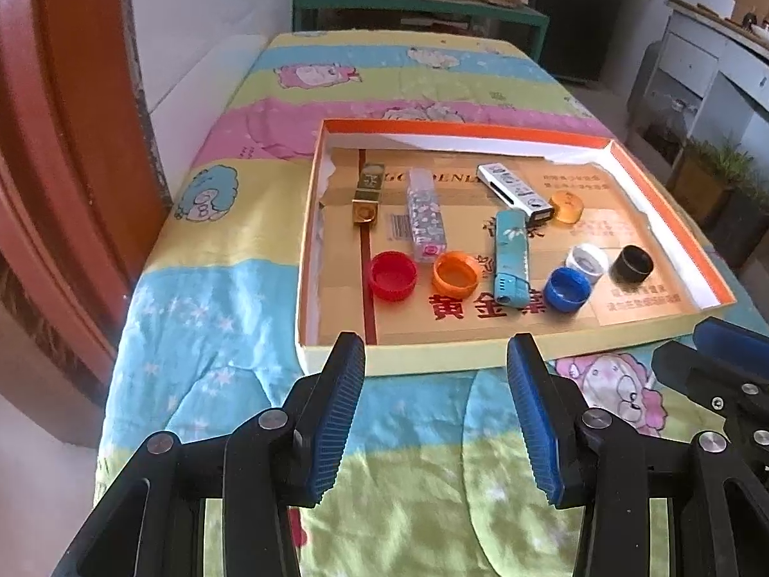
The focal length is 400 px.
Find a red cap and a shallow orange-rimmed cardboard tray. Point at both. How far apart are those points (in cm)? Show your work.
Red cap: pixel (394, 270), depth: about 25.0 cm
Shallow orange-rimmed cardboard tray: pixel (437, 322), depth: about 23.1 cm
Gap in the image plane: about 4.0 cm
Depth gap = 25.0 - 23.1 = 1.9 cm
Total distance = sqrt(gap in the image plane^2 + depth gap^2) = sqrt(4.0^2 + 1.9^2) = 4.4 cm
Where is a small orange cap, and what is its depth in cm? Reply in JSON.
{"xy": [568, 207], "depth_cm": 30.9}
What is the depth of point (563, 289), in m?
0.257
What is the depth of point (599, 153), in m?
0.398
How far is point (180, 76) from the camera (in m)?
0.276
